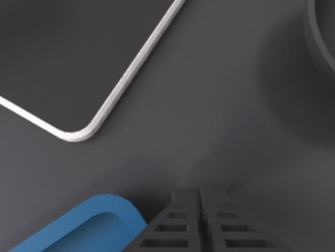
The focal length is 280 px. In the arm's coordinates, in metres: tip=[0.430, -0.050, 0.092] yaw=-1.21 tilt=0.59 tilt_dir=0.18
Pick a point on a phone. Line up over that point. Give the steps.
Phone: at (67, 25)
Spot straight below the gripper: (195, 199)
Offset right in the image ~ -0.055 m
Offset up in the image ~ 0.071 m
Image right, in the arm's axes = (cos(yaw), sin(yaw)) = (cos(-1.21), sin(-1.21)) = (0.353, -0.936)
Image up, in the arm's axes = (-sin(yaw), cos(yaw)) = (0.936, 0.353)
Move = offset right * image right + offset up * image up = -0.055 * (0.353, -0.936) + 0.071 * (0.936, 0.353) = (0.047, 0.077) m
New position = tip + move = (0.430, -0.050) + (0.047, 0.077) = (0.477, 0.027) m
Distance to move = sqrt(0.047**2 + 0.077**2) = 0.090 m
Already lined up (within 0.02 m)? 0.090 >= 0.02, so no
